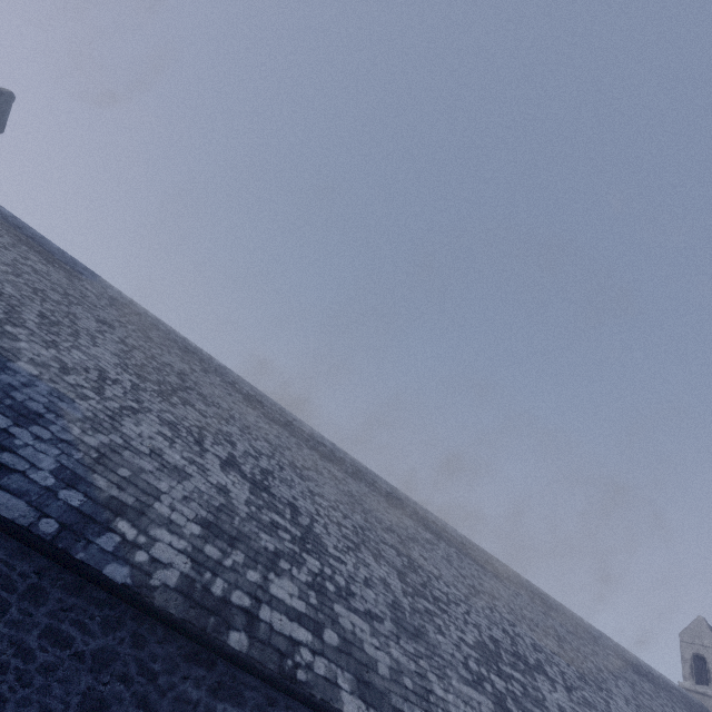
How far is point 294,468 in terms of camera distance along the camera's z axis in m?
11.0

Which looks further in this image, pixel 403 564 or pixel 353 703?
pixel 403 564

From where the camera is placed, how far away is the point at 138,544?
5617mm

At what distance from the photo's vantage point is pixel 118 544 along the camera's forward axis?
5.41 metres

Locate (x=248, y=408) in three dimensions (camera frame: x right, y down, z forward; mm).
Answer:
(-3739, 1840, 12398)

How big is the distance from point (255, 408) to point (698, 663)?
1057 inches

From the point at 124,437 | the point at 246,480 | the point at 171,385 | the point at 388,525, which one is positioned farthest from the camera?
the point at 388,525

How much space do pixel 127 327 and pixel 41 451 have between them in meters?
6.38

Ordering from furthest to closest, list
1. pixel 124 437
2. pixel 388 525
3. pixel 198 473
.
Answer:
pixel 388 525 → pixel 198 473 → pixel 124 437

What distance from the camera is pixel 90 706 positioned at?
14.9 ft

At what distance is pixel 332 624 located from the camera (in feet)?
22.2

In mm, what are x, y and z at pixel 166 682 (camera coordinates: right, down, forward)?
(-2620, 4511, 4918)

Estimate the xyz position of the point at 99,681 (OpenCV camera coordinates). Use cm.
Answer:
(-335, 425, 465)

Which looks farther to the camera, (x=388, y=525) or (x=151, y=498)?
(x=388, y=525)

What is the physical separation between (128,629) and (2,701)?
4.27ft

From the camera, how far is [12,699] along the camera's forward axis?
428cm

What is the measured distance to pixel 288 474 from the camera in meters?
10.5

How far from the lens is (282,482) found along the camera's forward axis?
984 cm

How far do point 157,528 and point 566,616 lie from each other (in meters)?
18.0

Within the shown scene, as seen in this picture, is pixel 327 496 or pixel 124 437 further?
pixel 327 496

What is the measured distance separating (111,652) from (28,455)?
319 centimetres

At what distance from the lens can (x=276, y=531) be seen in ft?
26.1

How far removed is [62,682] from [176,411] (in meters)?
5.55
